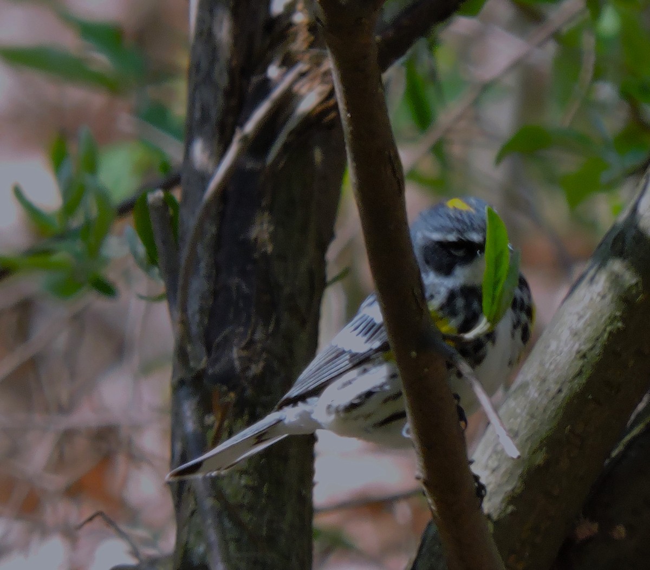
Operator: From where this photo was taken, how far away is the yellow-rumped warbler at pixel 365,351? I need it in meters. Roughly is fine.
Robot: About 0.39 m.
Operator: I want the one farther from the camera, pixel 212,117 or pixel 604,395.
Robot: Pixel 212,117.
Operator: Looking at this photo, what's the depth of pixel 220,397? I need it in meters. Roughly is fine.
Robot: About 0.39 m.
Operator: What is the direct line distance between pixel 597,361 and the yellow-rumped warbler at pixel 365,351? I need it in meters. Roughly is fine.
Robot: About 0.07 m.
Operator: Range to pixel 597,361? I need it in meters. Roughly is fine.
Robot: About 0.36 m.
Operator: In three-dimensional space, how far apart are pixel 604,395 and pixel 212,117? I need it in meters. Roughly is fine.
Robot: About 0.15 m.
